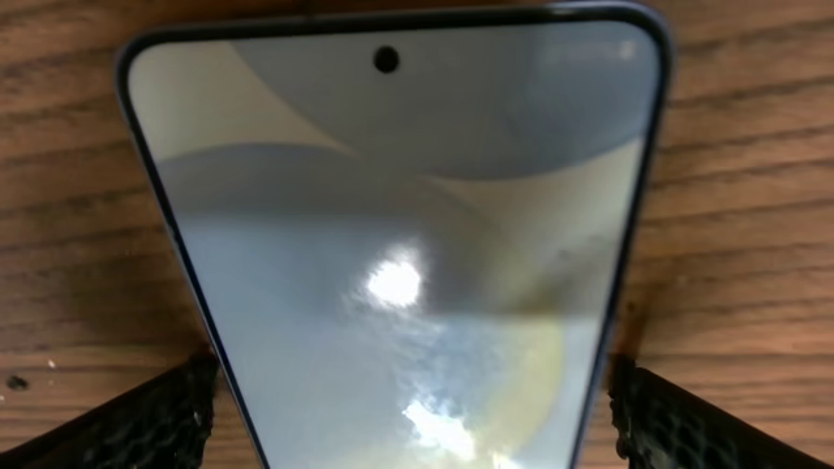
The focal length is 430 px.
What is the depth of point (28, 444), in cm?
5.9
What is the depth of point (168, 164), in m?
0.063
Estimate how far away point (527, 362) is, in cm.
8.5
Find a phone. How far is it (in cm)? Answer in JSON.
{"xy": [395, 156], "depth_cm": 6.4}
